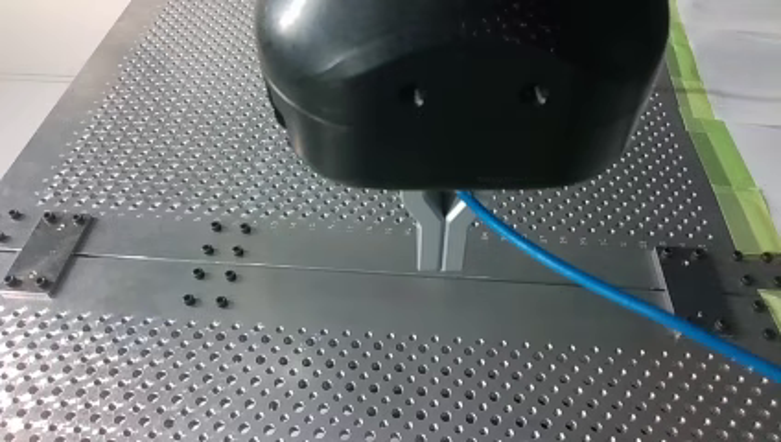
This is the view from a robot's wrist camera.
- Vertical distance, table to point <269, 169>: 0 inches
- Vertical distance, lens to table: 17 inches
